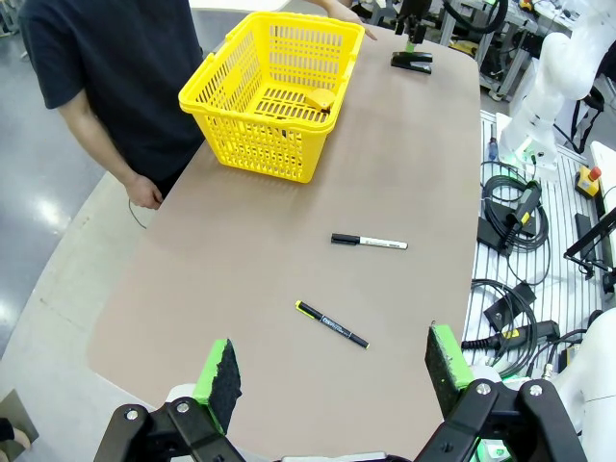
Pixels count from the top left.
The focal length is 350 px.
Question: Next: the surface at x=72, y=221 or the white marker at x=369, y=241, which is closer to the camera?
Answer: white marker at x=369, y=241

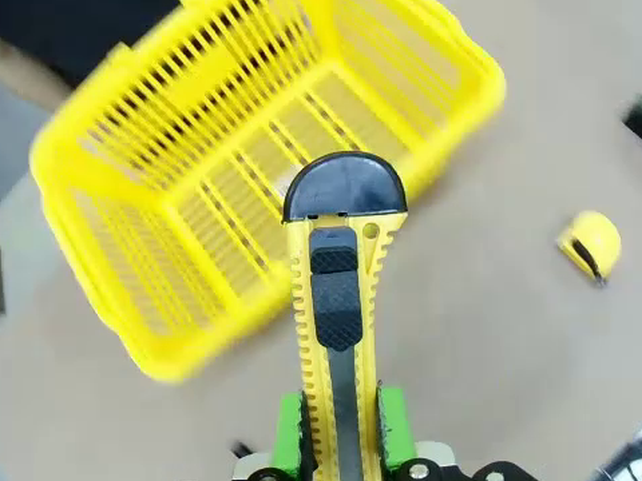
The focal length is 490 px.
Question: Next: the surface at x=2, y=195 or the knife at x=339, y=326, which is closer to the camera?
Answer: knife at x=339, y=326

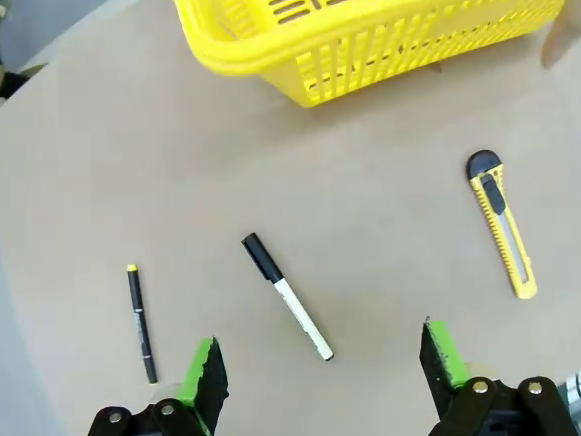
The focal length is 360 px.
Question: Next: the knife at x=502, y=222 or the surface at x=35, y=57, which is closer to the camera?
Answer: knife at x=502, y=222

